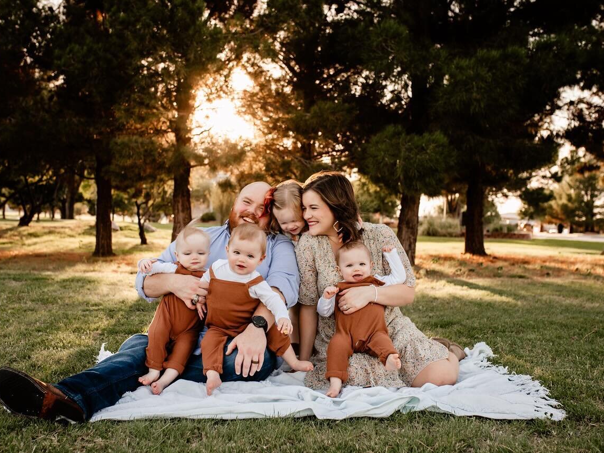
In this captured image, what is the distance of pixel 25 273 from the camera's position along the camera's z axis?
28.5ft

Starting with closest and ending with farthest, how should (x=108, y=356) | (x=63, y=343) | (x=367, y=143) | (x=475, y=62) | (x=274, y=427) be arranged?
(x=274, y=427) < (x=108, y=356) < (x=63, y=343) < (x=475, y=62) < (x=367, y=143)

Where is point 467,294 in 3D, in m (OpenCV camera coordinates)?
(2.85, 1.17, 7.95)

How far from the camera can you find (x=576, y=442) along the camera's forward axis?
2.32 meters

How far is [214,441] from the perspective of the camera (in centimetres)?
220

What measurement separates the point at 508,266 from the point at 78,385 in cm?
1253

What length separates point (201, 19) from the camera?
892cm

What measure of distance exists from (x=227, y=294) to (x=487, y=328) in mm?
3504

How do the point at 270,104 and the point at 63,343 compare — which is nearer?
the point at 63,343

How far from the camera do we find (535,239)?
31.3m

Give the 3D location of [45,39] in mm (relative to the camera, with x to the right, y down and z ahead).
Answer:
(-5583, -4055, 9551)

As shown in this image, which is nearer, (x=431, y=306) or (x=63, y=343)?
(x=63, y=343)

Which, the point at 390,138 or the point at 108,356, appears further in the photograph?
the point at 390,138

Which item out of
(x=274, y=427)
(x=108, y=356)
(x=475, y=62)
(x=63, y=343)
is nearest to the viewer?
(x=274, y=427)

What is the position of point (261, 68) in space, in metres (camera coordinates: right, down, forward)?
(-0.93, -3.62, 10.35)

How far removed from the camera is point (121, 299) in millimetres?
6318

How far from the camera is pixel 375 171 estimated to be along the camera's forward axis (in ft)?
29.8

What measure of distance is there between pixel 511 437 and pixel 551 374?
138 centimetres

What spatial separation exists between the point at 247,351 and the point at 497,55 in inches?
311

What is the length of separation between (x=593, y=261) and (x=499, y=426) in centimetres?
1379

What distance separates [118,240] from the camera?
62.8 ft

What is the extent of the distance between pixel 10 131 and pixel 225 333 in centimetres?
885

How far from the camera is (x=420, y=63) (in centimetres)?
887
